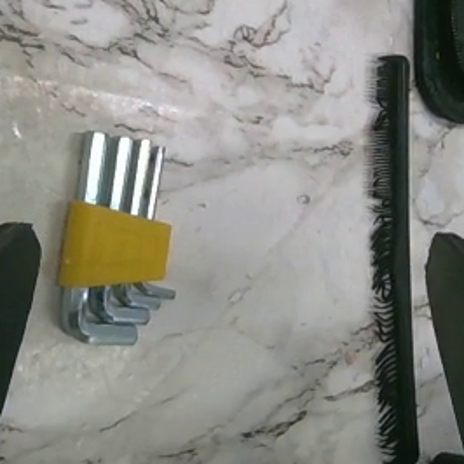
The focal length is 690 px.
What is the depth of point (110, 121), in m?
0.199
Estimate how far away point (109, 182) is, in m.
0.192
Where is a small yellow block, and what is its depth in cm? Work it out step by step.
Position in the image: (112, 246)
Endpoints: (110, 283), (121, 214)
Span in the image = √((121 - 110)² + (283 - 214)²) = 70 px
Real span ≈ 1.9 cm
Depth = focal length × real span / span in the image = 690 × 1.9 / 70 = 18.7 cm
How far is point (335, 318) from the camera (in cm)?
26.1
